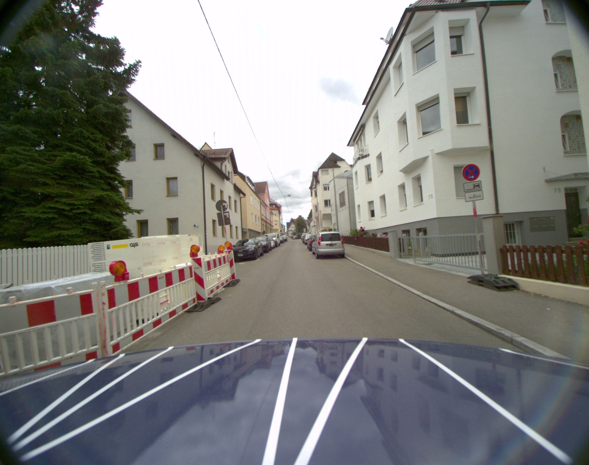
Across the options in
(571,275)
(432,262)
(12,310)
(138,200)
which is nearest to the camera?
(12,310)

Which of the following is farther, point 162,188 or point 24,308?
point 162,188

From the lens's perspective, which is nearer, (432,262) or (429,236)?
(432,262)

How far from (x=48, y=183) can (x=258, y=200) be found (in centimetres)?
3005

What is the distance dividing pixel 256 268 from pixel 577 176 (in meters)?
14.5

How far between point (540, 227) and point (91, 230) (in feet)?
60.2

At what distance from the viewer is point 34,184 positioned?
6.31m

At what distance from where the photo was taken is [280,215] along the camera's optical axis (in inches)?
3141

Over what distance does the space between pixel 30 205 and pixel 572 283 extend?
14.1 m

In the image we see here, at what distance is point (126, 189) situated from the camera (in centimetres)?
892

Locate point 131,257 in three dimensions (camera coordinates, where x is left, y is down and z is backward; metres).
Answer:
(3.16, 0.43, -3.99)

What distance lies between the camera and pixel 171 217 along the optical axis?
47.3 ft

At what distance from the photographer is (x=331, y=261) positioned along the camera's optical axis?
38.5ft

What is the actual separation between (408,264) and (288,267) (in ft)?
17.9

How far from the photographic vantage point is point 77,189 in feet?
23.2

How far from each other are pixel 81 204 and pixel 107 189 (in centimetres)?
162

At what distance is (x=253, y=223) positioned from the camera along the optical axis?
104ft

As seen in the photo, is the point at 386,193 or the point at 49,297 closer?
the point at 49,297

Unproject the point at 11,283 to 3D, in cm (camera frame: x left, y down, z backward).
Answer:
(685, 119, -499)

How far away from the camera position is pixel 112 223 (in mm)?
7449

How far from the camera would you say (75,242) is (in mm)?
6786

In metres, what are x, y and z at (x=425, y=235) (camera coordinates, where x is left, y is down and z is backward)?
(-7.02, 0.05, -11.21)

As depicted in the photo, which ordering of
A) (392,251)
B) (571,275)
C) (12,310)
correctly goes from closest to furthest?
1. (12,310)
2. (571,275)
3. (392,251)
